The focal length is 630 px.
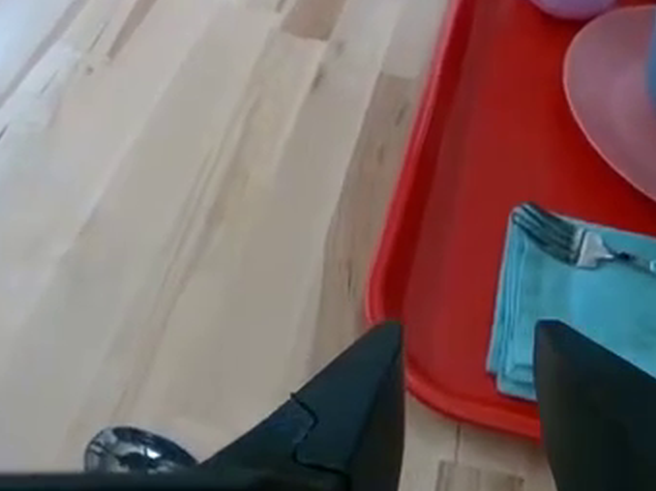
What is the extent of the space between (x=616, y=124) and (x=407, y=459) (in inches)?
11.27

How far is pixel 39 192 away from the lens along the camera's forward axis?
39.4 cm

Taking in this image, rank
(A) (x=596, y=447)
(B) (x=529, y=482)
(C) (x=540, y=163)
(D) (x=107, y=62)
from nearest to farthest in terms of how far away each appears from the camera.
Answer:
(A) (x=596, y=447)
(B) (x=529, y=482)
(C) (x=540, y=163)
(D) (x=107, y=62)

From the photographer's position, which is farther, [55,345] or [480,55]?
[480,55]

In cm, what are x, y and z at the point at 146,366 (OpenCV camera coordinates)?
(-9.1, 6.2, 33.5)

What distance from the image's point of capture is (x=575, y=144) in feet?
1.401

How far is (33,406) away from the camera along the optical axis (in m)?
0.323

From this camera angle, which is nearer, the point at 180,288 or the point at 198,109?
the point at 180,288

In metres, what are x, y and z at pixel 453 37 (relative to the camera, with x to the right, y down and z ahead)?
(0.095, -0.157, 0.463)

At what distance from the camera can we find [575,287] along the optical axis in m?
0.358

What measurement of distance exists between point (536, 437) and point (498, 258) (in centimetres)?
11.5

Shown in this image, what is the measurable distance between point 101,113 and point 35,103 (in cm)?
4.2

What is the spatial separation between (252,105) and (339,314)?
16.9 cm

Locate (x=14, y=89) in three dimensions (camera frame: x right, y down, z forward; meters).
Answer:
(-0.201, -0.101, 0.438)

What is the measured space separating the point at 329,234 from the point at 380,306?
6.7 cm

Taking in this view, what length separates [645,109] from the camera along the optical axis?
1.453 feet

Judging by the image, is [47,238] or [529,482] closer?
[529,482]

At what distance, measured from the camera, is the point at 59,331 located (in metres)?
0.345

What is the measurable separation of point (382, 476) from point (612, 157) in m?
0.378

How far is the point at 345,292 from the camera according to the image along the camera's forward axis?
360 mm

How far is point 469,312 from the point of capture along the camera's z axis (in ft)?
1.152

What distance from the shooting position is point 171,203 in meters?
0.392

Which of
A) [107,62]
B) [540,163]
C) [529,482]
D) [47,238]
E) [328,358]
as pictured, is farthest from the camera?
[107,62]
